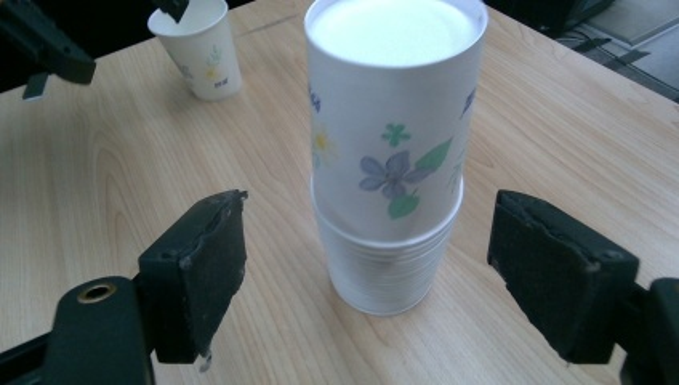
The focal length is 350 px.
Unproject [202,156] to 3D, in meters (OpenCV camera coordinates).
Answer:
(-0.127, -0.033, 0.323)

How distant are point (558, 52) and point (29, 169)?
55.1 cm

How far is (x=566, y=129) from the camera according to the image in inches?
12.17

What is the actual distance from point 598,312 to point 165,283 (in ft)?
0.27

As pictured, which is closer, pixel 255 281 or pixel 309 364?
pixel 309 364

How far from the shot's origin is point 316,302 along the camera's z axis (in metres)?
0.24

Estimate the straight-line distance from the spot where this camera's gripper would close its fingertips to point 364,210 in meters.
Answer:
0.02

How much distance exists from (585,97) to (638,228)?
145mm

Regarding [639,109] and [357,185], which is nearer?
[357,185]

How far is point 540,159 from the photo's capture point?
292 millimetres

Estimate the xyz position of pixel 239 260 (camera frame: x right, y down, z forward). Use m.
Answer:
(-0.026, 0.018, 0.093)

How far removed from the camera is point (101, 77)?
0.41m

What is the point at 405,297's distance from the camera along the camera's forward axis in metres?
0.20

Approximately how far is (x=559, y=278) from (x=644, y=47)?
1.83 meters

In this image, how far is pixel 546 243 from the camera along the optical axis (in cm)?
7.4

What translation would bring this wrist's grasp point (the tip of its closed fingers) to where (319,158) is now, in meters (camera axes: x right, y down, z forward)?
(-0.016, -0.019, 0.018)

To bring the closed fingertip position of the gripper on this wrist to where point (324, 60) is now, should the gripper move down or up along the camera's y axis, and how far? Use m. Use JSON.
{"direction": "up", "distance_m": 0.044}

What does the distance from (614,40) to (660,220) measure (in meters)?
1.57

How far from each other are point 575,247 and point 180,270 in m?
0.07

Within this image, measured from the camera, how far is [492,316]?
0.730 ft

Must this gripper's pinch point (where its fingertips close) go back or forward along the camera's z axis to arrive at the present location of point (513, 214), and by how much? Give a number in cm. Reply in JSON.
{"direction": "back", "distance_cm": 2.8}

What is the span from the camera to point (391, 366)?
21.0cm

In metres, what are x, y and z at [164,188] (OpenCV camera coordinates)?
(-0.153, -0.003, 0.304)

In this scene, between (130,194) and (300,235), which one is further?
(130,194)

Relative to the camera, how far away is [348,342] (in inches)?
8.67

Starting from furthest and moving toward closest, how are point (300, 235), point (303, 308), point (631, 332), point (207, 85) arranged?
point (207, 85)
point (300, 235)
point (303, 308)
point (631, 332)

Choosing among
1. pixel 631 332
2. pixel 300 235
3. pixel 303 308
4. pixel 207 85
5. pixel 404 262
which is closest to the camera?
pixel 631 332
